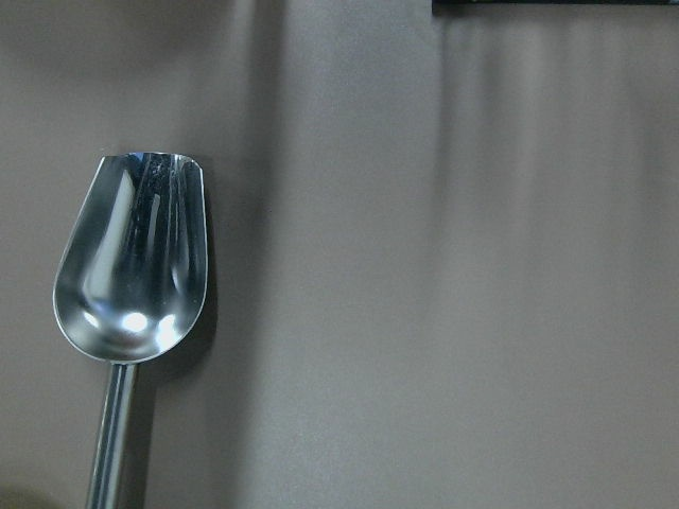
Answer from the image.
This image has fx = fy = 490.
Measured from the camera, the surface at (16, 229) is 35.1 cm away.
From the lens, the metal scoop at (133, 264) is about 31.9 cm away.
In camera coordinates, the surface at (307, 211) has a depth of 35.2 cm.
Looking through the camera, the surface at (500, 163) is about 35.3 cm away.
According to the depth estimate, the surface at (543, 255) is 35.2 cm from the camera.
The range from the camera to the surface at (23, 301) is 35.0 cm.
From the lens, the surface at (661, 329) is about 35.2 cm away.
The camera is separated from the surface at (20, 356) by 34.9 cm.
